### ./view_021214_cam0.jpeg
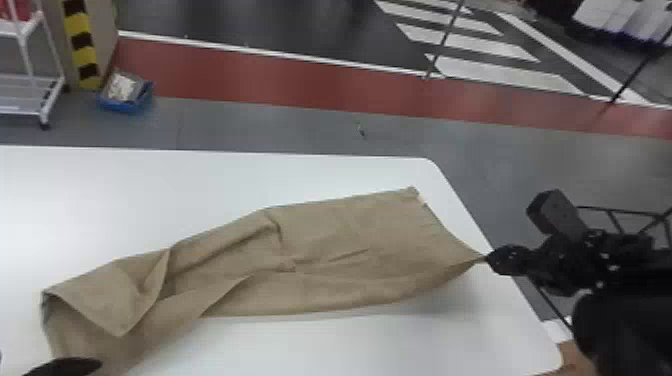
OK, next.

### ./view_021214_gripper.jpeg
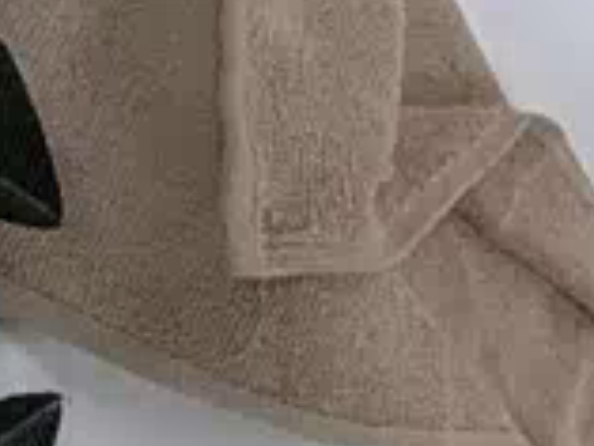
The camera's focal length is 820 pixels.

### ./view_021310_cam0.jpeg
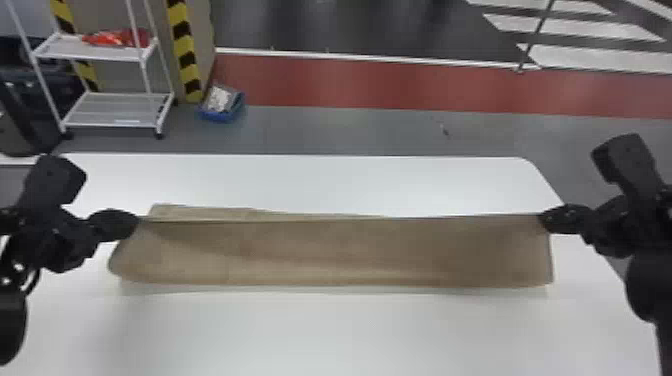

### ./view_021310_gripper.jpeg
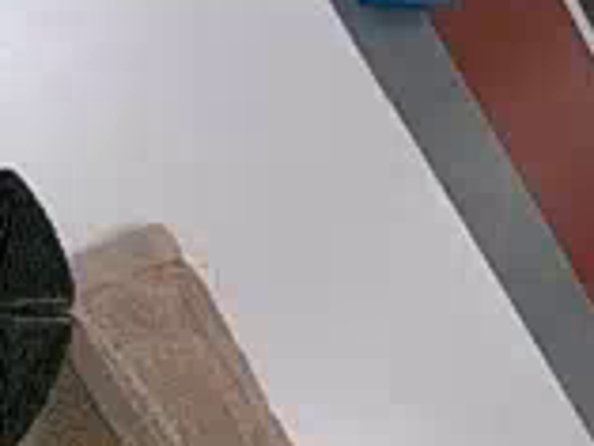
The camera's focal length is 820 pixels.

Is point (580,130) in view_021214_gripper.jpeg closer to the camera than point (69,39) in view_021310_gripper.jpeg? no
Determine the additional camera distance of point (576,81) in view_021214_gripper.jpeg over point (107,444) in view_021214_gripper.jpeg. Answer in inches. 5.7 inches
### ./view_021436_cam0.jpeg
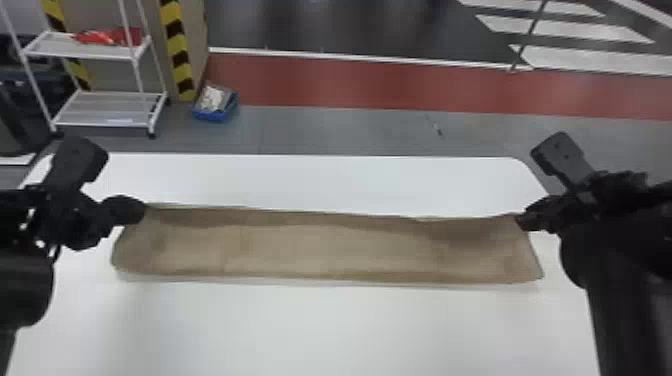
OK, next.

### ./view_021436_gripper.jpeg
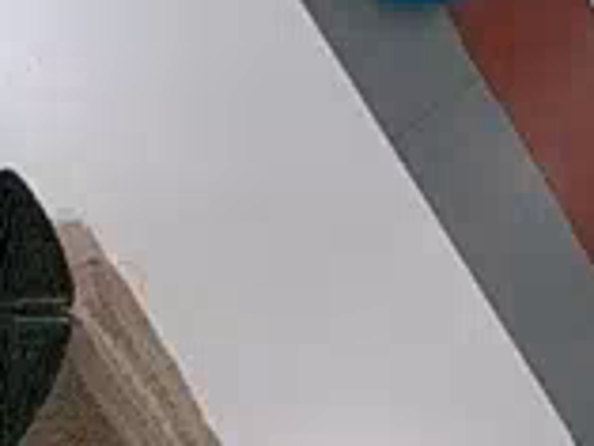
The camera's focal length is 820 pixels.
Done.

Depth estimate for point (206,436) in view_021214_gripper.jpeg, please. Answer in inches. 11.9 inches
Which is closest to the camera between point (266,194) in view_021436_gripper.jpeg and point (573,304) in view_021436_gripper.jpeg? point (266,194) in view_021436_gripper.jpeg
